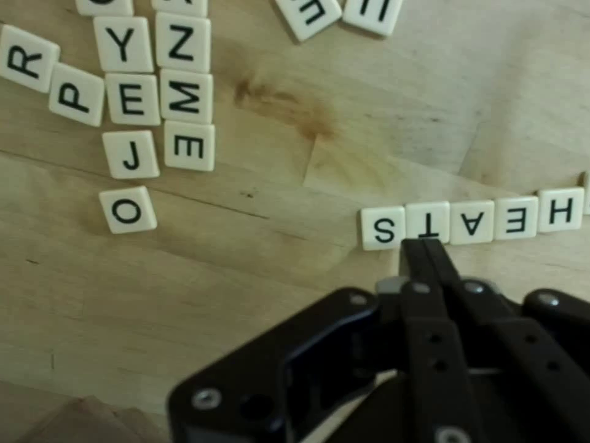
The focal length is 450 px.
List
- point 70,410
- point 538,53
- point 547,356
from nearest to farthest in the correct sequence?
point 547,356 < point 538,53 < point 70,410

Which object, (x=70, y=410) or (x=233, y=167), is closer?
(x=233, y=167)

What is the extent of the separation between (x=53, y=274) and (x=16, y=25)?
3.97 inches

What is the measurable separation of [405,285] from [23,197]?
160 mm

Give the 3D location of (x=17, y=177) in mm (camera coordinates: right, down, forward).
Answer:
(-110, -18, 192)

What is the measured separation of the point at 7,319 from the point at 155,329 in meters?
0.067

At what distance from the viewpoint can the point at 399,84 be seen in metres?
0.169

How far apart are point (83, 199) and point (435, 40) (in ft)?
0.501

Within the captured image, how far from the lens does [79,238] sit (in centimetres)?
20.1

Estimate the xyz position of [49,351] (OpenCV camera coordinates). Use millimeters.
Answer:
(-116, 62, 225)

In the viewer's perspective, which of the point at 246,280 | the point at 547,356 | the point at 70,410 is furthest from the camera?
the point at 70,410

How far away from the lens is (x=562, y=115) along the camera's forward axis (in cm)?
16.9

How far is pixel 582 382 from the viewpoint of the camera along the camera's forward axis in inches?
3.04

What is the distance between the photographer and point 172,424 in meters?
0.081

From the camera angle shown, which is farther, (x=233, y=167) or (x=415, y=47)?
(x=233, y=167)

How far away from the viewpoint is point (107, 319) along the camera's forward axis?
0.216m

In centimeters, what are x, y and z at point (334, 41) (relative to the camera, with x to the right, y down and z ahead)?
(1.4, -6.6, 16.4)

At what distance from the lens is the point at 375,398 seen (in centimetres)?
8.8

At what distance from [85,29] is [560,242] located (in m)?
0.207

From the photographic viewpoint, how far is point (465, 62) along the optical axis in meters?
0.164

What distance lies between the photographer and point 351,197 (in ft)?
0.611

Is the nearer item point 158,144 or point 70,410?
point 158,144
